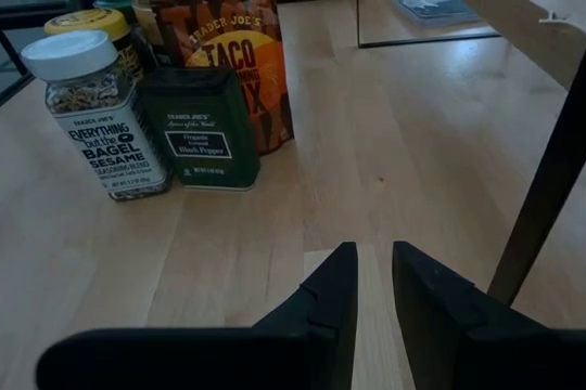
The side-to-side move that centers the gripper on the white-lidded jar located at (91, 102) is six inches to the left.
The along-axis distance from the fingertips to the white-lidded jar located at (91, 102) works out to five inches.
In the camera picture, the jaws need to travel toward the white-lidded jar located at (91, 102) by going up.
